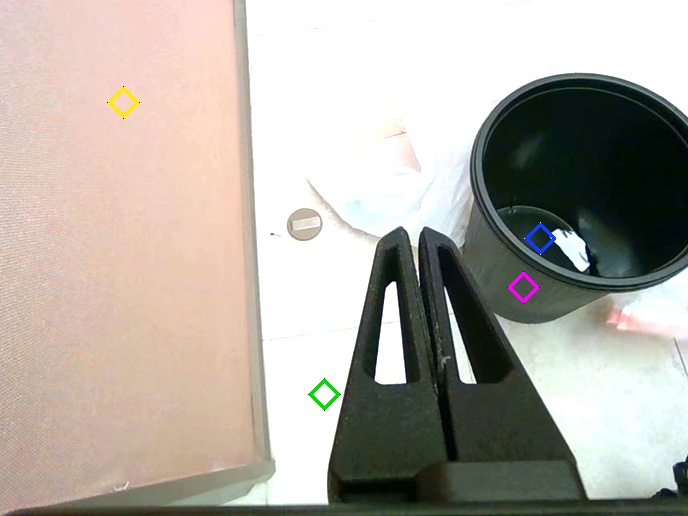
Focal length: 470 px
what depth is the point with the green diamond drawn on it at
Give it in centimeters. roughly 66 centimetres
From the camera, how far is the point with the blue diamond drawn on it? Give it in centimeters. roughly 74 centimetres
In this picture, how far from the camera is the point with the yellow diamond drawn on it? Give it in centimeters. roughly 41 centimetres
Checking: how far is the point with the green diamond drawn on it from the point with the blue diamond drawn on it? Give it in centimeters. roughly 42 centimetres
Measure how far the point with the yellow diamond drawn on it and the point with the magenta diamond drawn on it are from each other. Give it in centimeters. roughly 42 centimetres
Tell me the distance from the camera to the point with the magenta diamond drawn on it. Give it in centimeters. roughly 49 centimetres
